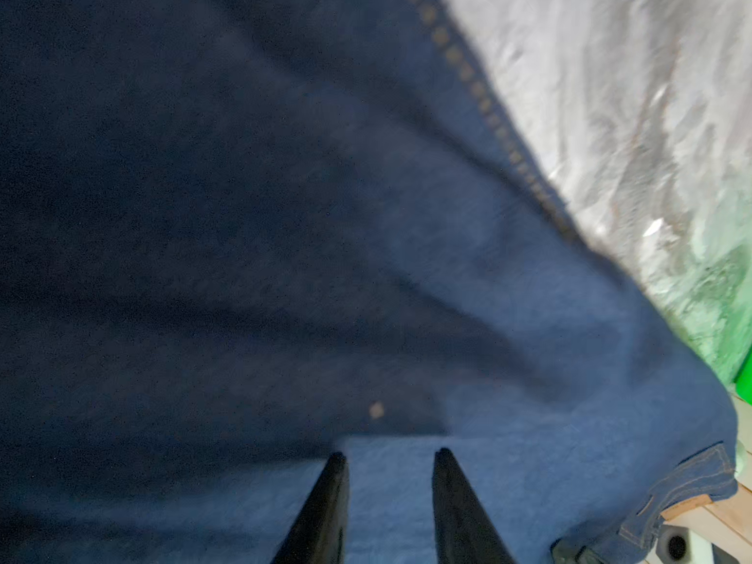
move to the denim @ (255, 234) in tool frame: left 1.1in; up 2.6in; forward 0.1in
